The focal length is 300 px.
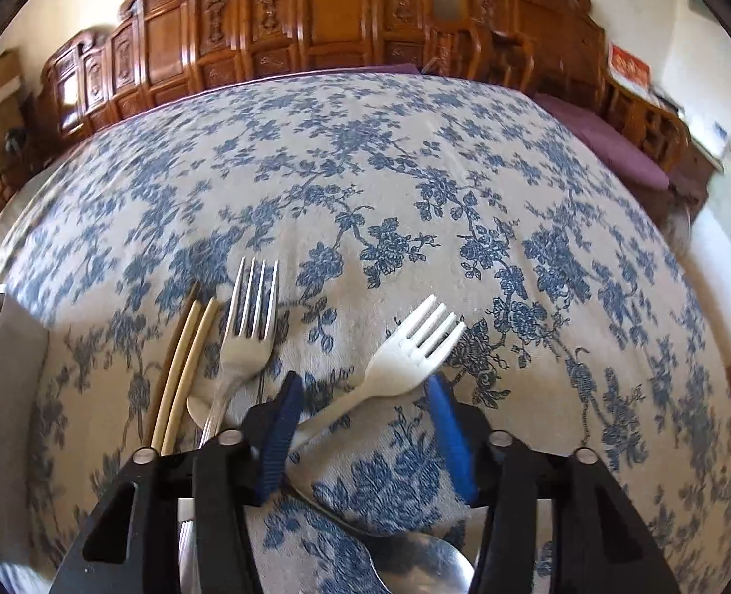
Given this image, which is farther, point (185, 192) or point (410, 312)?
point (185, 192)

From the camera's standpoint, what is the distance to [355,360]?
0.435ft

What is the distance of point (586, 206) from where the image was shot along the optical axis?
0.694 ft

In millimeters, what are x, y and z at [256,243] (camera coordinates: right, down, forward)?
(-66, -33, 175)

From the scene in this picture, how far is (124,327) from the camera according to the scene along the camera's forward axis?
140 millimetres

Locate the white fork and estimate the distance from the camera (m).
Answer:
[392,362], 0.129 m

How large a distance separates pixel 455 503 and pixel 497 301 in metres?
0.10

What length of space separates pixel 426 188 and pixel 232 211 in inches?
5.52

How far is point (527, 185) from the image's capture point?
0.721 feet

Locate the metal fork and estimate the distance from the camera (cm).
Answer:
[244, 328], 14.0 cm

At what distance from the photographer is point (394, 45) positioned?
807 mm

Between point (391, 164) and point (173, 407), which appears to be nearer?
point (173, 407)

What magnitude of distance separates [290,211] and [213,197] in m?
0.07

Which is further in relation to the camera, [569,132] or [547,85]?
[547,85]

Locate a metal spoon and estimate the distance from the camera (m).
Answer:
(416, 564), 0.080 m

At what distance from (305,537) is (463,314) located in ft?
0.41

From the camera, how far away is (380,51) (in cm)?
82.3

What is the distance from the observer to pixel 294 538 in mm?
87

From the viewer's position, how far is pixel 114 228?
196mm

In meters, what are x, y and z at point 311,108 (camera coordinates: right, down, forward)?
(-0.066, -0.229, 0.313)
